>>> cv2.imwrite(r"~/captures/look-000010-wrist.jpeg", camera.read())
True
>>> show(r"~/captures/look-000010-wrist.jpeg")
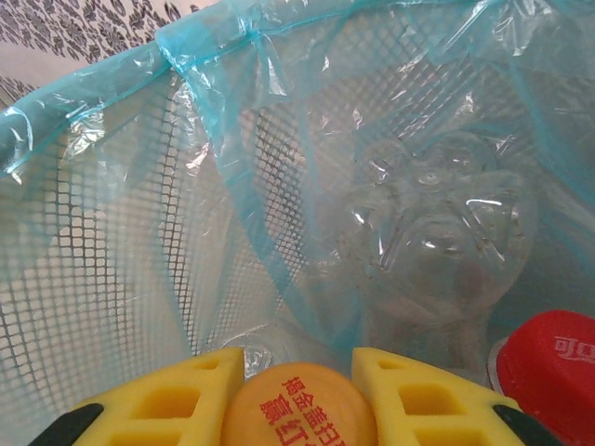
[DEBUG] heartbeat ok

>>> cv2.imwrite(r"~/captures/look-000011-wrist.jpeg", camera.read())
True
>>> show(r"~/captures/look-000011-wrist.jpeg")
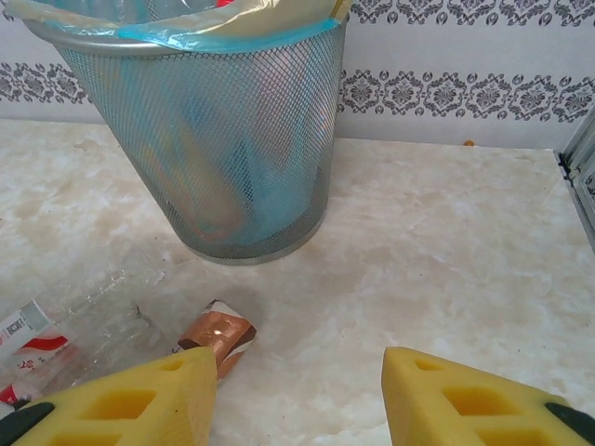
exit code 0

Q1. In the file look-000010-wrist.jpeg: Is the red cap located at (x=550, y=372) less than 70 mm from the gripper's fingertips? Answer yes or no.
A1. Yes.

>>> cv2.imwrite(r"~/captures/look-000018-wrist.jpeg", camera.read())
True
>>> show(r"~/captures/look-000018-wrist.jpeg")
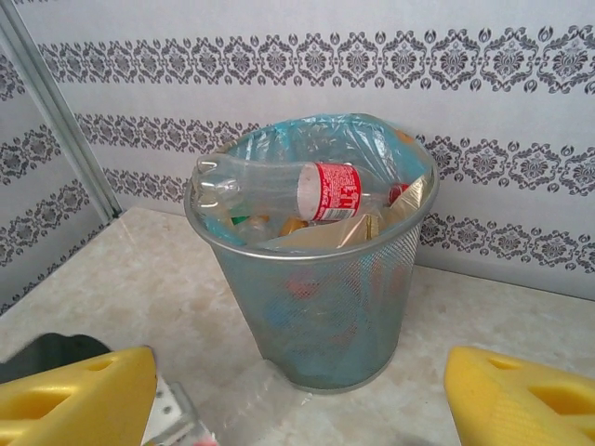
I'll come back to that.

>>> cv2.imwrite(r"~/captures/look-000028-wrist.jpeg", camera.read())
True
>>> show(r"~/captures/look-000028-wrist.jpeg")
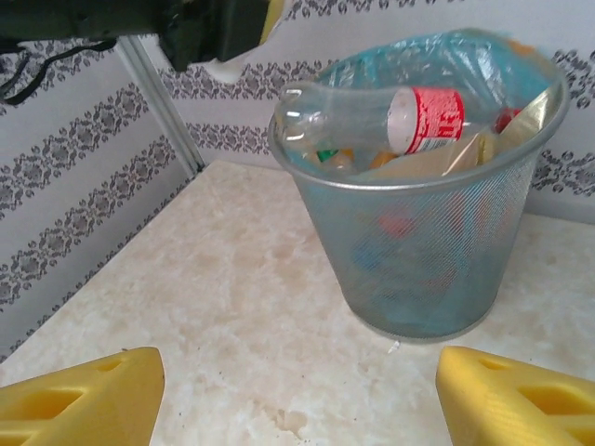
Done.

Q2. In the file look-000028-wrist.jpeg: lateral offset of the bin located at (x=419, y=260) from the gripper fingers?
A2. 111 mm right.

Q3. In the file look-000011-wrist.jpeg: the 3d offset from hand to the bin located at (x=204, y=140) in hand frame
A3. 72 mm left, 10 mm up, 216 mm forward.

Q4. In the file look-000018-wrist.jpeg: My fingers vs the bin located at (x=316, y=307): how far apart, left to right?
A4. 18 mm right.

